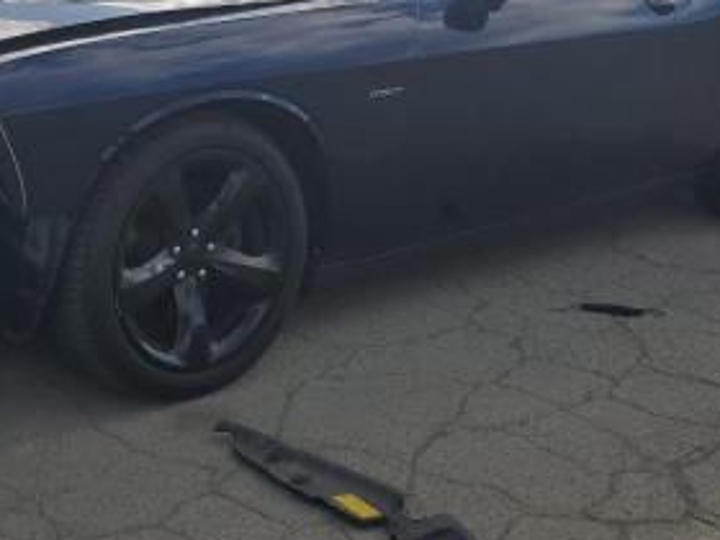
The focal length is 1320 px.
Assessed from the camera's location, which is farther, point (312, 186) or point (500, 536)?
point (312, 186)

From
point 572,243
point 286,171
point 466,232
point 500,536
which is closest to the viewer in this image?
point 500,536

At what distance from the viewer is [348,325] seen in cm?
430

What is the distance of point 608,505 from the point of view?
329 cm

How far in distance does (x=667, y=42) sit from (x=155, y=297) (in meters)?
2.35

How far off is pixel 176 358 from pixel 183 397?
0.37 ft

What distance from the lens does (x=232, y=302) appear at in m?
3.80

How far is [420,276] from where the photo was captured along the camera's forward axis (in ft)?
15.8

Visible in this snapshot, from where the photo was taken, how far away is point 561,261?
5111 mm

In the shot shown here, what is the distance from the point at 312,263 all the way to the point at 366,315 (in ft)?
1.55

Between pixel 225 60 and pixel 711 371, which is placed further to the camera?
pixel 711 371

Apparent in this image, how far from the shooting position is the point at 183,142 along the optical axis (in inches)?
135

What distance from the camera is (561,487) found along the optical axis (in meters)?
3.35

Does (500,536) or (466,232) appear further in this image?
(466,232)

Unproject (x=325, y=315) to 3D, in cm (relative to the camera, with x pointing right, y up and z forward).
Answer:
(-12, -15, 437)

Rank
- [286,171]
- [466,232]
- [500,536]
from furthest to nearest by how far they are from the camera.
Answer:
[466,232]
[286,171]
[500,536]

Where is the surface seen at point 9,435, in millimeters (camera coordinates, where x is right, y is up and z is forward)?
(-903, -431, 3358)

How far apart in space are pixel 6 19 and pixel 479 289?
2.07m

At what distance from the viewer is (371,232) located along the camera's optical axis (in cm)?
407

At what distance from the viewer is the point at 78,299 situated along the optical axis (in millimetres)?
3308

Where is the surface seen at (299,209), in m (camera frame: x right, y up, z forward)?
(-0.17, 0.17, 3.78)

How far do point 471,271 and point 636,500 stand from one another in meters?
1.69

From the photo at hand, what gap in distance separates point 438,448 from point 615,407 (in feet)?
2.07
